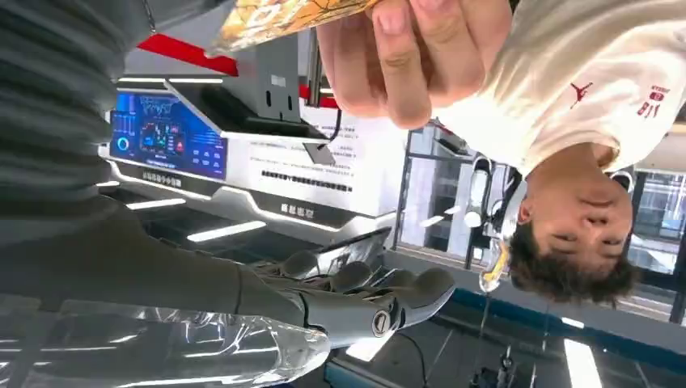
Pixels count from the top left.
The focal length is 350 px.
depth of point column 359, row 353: 2.71 metres
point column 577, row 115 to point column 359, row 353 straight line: 2.47 metres
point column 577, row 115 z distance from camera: 0.68 metres
